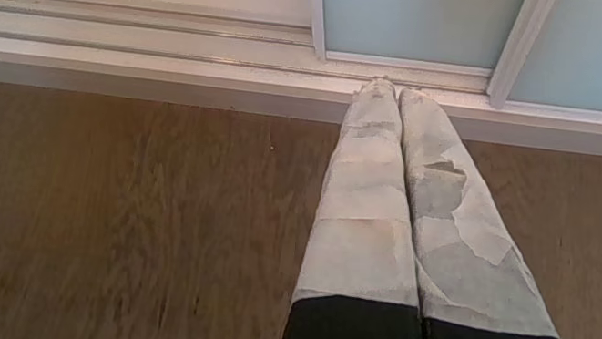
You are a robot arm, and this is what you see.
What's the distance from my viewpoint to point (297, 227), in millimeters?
approx. 745 millimeters
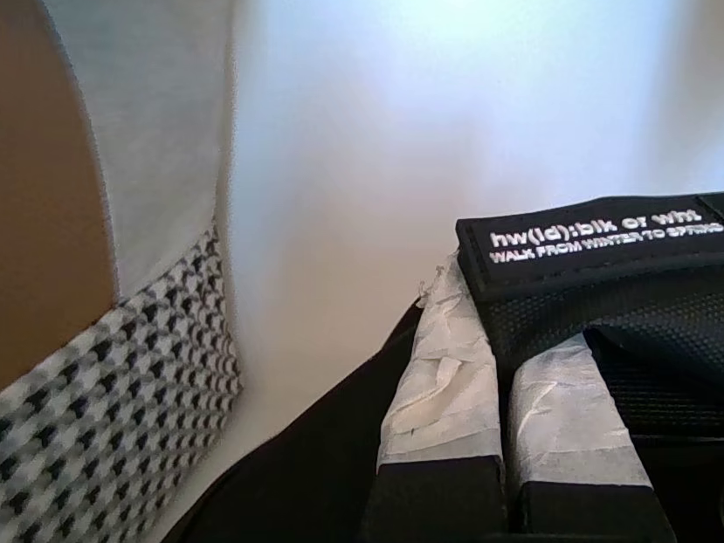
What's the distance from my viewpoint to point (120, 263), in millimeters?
approx. 348 millimeters
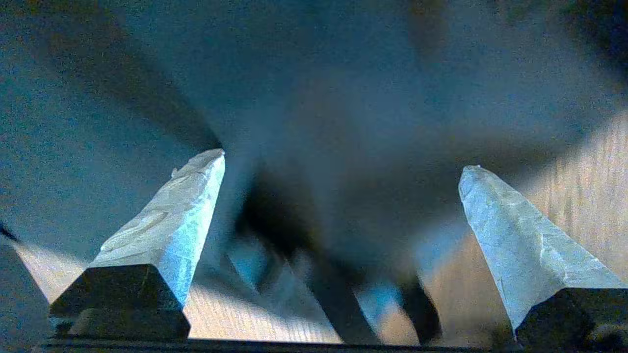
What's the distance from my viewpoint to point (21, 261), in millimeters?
approx. 241 millimeters
